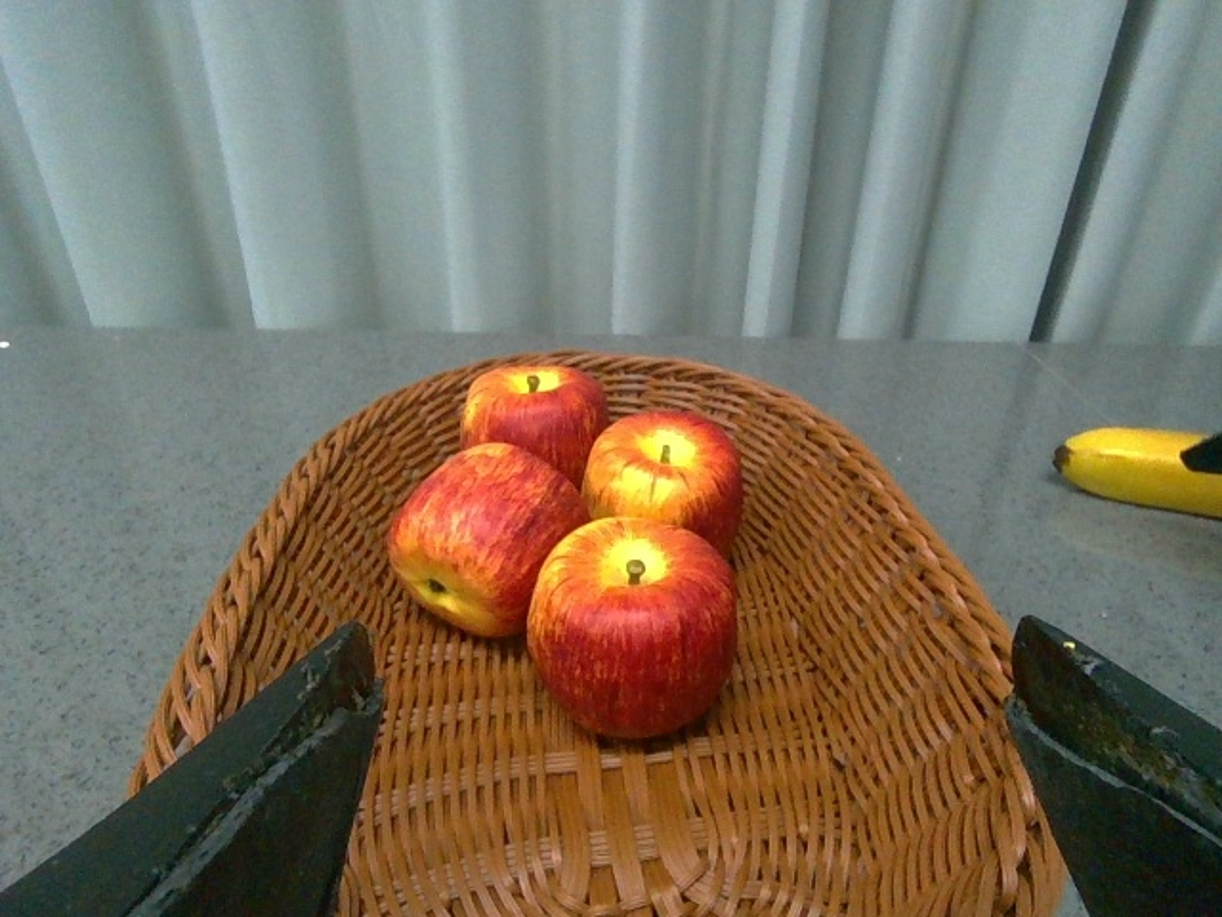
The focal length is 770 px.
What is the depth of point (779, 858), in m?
0.218
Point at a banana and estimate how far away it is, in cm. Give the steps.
Location: (1117, 463)
Edges: (1135, 503), (1144, 431)
Size in pixels = sqrt((1144 - 1135)**2 + (503 - 431)**2) = 73 px
Actual size ~ 3.9 cm
Distance = focal length * actual size / size in pixels = 770 * 3.9 / 73 = 41.1 cm
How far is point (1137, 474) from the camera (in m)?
0.400
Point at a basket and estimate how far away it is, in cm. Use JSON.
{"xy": [850, 782], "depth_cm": 23.9}
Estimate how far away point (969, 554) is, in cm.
36.9
